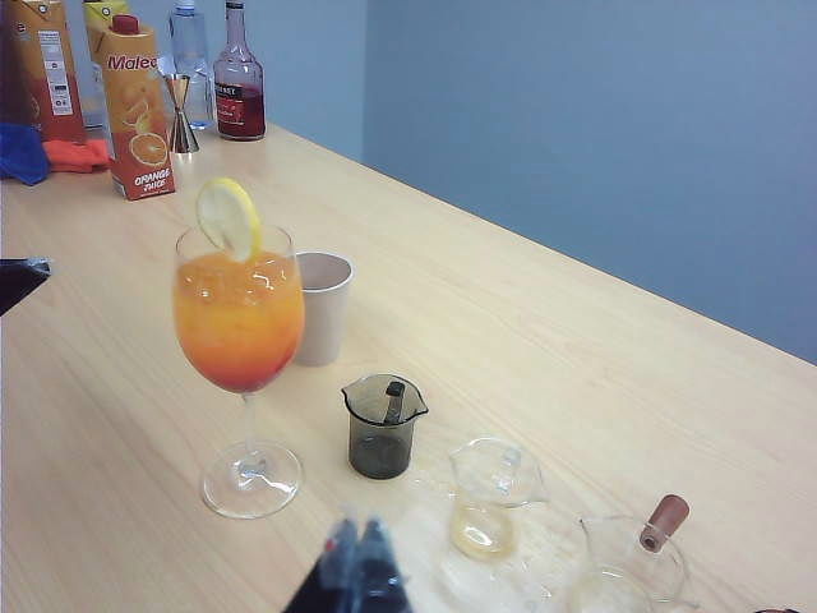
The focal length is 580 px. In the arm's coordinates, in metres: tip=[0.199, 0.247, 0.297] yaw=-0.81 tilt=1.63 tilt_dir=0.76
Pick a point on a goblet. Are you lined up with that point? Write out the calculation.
Goblet: at (239, 319)
Spot straight below the gripper: below the image
Error right in the image ≈ -0.085 m
Error up in the image ≈ 0.219 m
Image right, in the arm's axes = (cos(yaw), sin(yaw)) = (cos(-0.81), sin(-0.81)) = (0.689, -0.724)
Image up, in the arm's axes = (-sin(yaw), cos(yaw)) = (0.724, 0.689)
Move = error right * image right + error up * image up = -0.085 * (0.689, -0.724) + 0.219 * (0.724, 0.689) = (0.100, 0.212) m
Goal = tip + move = (0.199, 0.247) + (0.100, 0.212) = (0.299, 0.459) m
Length of the move = sqrt(0.100^2 + 0.212^2) = 0.234 m
Lined up (within 0.02 m)? 0.234 >= 0.02, so no
